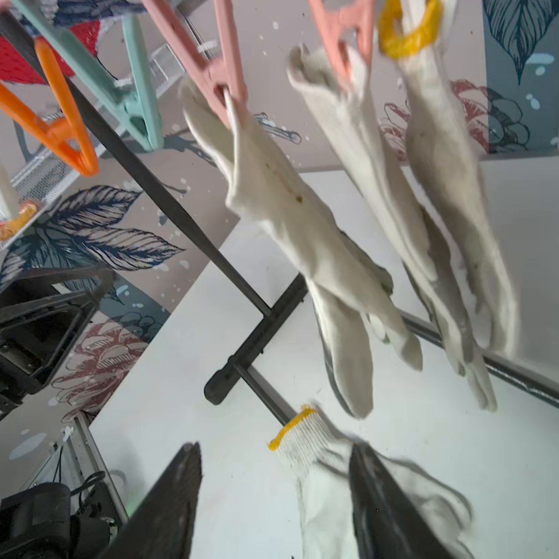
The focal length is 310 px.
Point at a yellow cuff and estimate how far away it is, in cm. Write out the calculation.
Location: (308, 412)
Edges: (269, 448), (311, 408)
Apparent span = sqrt((311 - 269)^2 + (448 - 408)^2) = 58 px
Actual span ≈ 6.8 cm
Distance = focal length * actual span / apparent span = 310 * 6.8 / 58 = 36.3 cm
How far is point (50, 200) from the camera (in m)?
0.512
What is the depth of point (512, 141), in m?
0.500
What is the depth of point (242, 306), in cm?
61.0
